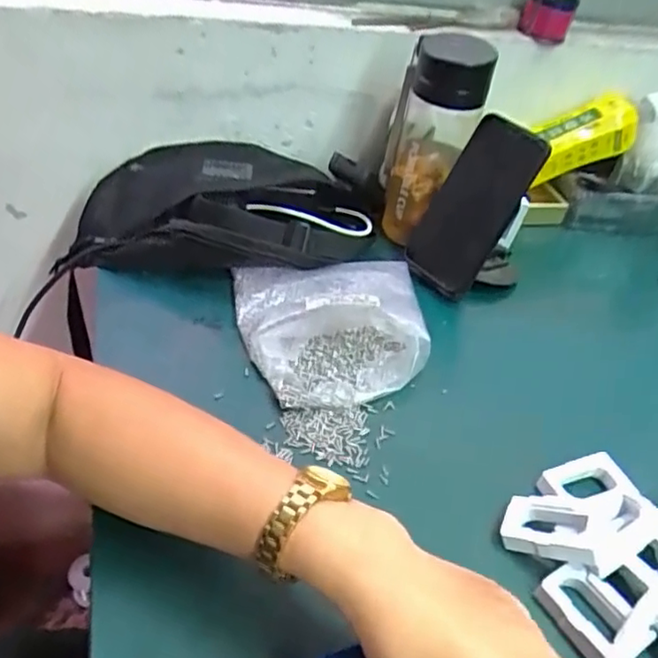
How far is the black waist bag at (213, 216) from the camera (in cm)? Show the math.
Edge pixels: (79, 220), (372, 216)
Real span: about 29.1 cm
Span in pixels = sqrt((372 - 79)^2 + (220 - 216)^2) = 293 px
Focal length: about 620 px
Depth = focal length * real span / span in pixels = 620 * 29.1 / 293 = 61.6 cm
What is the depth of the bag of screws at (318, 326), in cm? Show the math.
Edge pixels: (240, 334), (429, 334)
Real span: about 16.2 cm
Span in pixels = 429 - 240 = 189 px
Depth = focal length * real span / span in pixels = 620 * 16.2 / 189 = 53.1 cm
